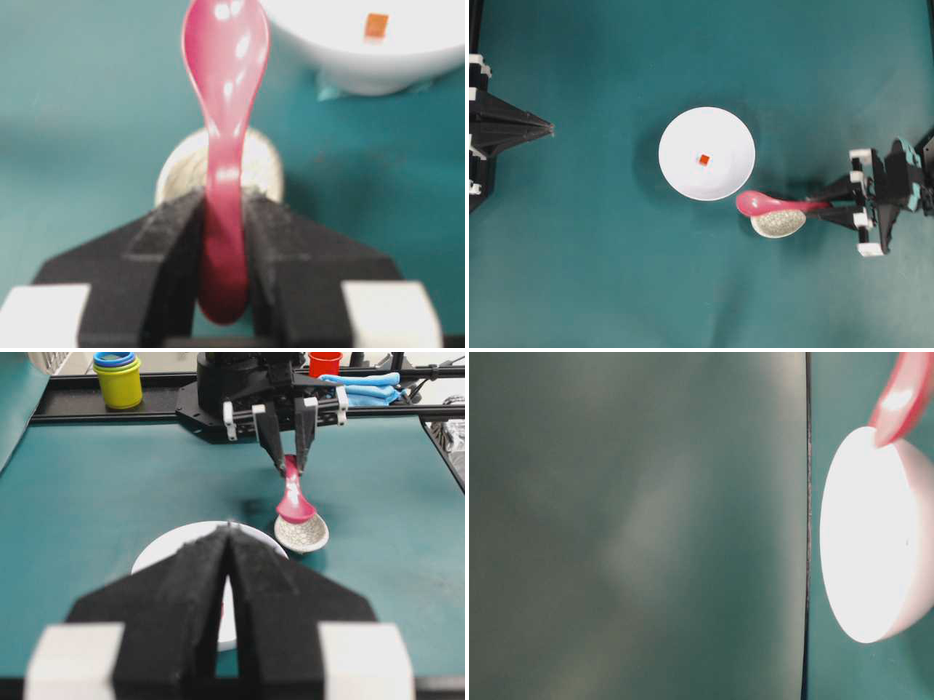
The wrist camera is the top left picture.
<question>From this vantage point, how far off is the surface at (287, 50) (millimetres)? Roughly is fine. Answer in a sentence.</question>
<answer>That's 328 millimetres.</answer>
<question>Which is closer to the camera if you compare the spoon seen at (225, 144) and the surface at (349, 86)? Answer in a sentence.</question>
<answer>It looks like the spoon seen at (225, 144) is nearer.</answer>
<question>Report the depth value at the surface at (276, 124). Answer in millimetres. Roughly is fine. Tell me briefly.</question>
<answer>About 289 millimetres.</answer>
